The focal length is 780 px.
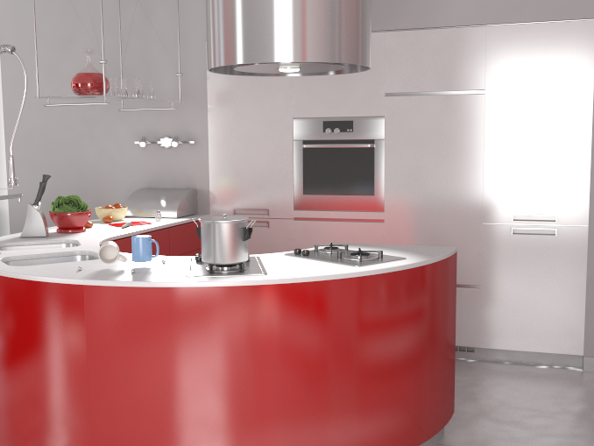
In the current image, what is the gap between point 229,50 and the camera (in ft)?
9.31

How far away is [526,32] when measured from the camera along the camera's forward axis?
4524 millimetres

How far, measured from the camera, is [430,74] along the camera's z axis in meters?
4.72

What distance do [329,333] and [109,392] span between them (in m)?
0.85

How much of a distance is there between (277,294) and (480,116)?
2353 mm

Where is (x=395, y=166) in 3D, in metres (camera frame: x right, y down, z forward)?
(0.61, -0.35, 4.84)

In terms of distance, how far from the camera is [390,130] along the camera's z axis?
4830mm

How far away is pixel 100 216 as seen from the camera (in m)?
4.85

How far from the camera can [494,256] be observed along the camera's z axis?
471cm

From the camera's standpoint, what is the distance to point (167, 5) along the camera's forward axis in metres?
5.21

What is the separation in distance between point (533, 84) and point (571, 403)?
71.3 inches

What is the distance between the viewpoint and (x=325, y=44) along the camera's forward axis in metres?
2.78

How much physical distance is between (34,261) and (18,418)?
2.41ft

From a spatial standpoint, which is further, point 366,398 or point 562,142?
point 562,142

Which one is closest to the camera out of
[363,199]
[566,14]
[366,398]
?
[366,398]

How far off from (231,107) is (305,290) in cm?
255

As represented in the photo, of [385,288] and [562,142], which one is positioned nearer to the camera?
[385,288]

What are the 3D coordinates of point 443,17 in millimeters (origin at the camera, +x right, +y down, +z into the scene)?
(872, -1223, 4659)

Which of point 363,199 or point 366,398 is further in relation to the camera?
point 363,199

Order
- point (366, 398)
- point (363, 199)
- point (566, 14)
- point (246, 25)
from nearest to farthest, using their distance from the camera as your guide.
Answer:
point (246, 25)
point (366, 398)
point (566, 14)
point (363, 199)

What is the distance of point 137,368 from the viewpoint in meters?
2.81

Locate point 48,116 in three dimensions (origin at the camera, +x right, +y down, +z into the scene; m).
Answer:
(-1.79, -0.77, 5.59)

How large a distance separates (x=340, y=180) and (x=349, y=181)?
58 mm
